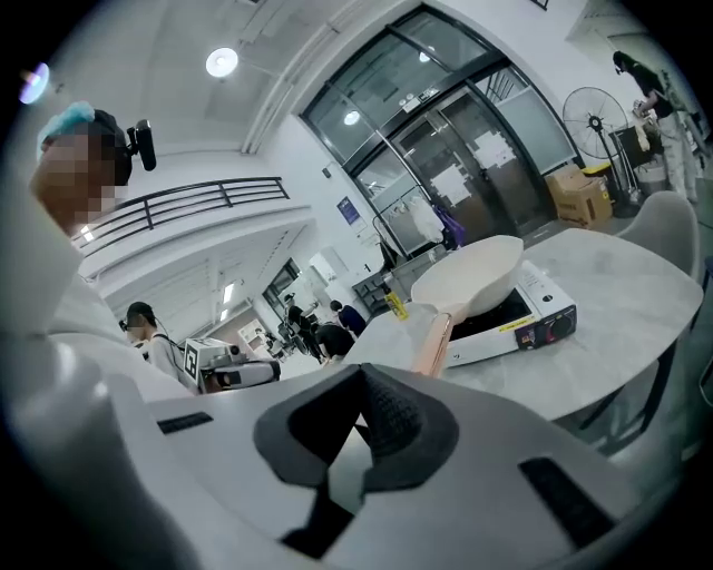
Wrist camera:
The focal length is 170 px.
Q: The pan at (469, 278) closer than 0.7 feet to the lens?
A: No.
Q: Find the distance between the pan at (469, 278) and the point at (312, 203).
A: 11.4 feet.
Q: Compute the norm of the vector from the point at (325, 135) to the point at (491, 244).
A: 13.1 feet.
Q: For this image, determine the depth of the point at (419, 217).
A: 8.0 feet.
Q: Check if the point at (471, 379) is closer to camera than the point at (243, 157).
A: Yes.
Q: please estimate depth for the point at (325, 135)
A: 9.2 feet.
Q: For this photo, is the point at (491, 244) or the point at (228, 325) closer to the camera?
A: The point at (491, 244).
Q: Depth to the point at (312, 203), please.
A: 10.6 feet.
